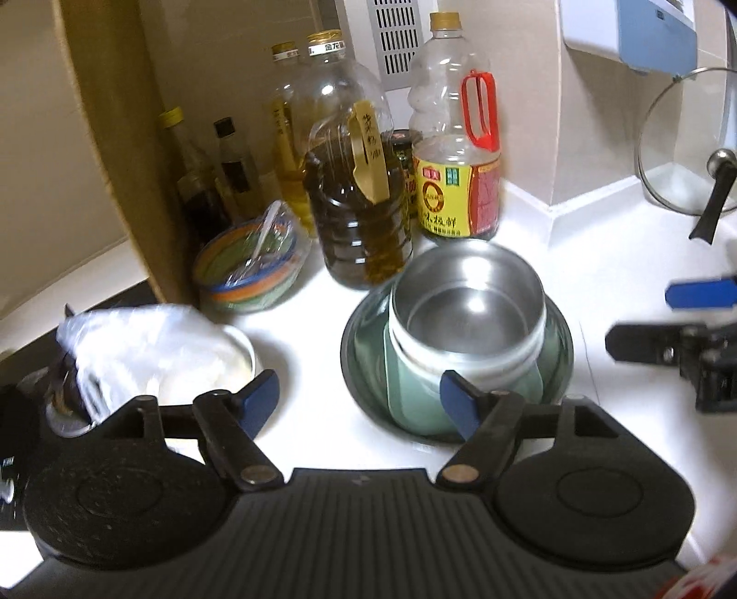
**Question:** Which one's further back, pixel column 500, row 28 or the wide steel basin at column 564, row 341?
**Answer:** pixel column 500, row 28

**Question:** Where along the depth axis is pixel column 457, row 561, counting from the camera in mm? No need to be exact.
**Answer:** 37

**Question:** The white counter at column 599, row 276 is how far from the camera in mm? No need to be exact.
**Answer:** 354

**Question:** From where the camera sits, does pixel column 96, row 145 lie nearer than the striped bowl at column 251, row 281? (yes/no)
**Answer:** Yes

